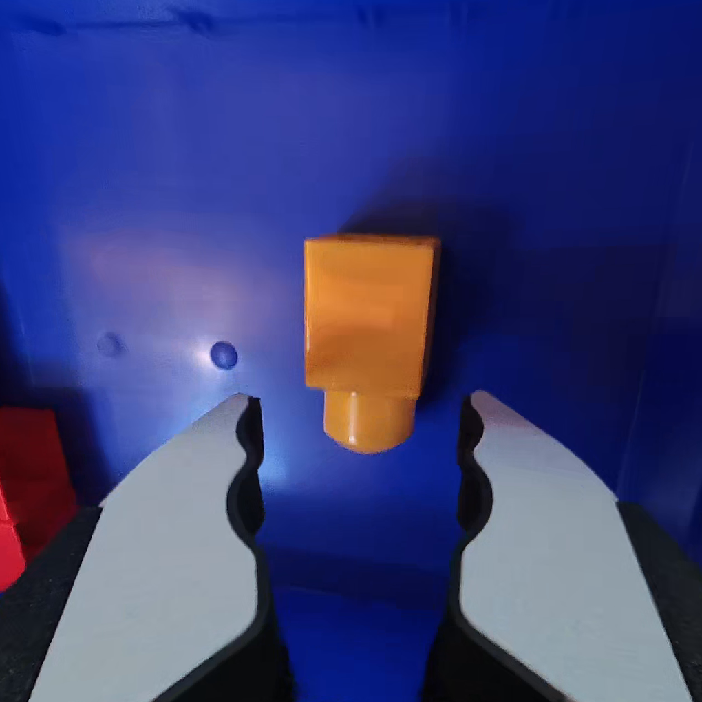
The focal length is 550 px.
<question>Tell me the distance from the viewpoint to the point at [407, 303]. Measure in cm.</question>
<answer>The point at [407, 303] sits about 13.4 cm away.</answer>
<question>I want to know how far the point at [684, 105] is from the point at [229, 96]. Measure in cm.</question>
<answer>11.8 cm or so.</answer>
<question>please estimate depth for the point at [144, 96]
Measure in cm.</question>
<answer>About 17.5 cm.</answer>
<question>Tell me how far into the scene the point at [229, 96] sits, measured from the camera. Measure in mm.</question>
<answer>Depth: 169 mm.</answer>
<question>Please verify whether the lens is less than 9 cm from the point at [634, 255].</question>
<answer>no</answer>
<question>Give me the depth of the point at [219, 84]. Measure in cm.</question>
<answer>I'd estimate 16.9 cm.</answer>
